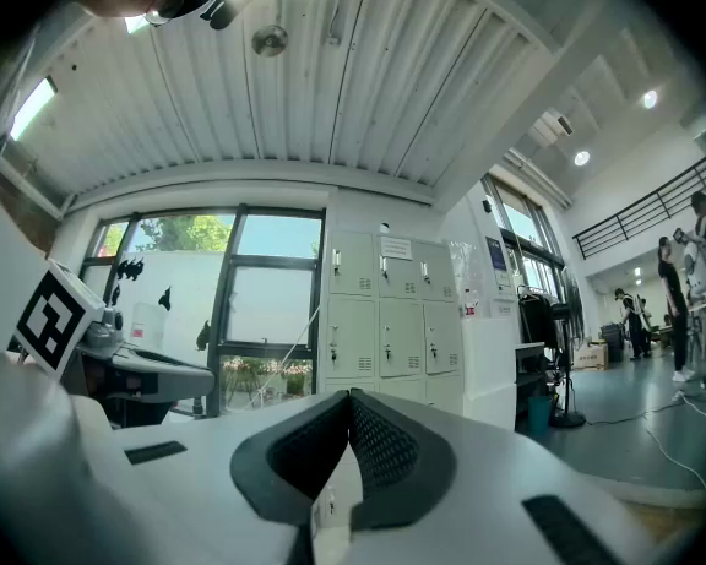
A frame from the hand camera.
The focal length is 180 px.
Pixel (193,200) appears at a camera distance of one hundred sixty-six centimetres.
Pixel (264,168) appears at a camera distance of one hundred sixty-five centimetres.
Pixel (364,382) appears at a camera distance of eighty-eight centimetres.
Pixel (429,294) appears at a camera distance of one hundred fourteen centimetres.
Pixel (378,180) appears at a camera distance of one hundred ninety-one centimetres.
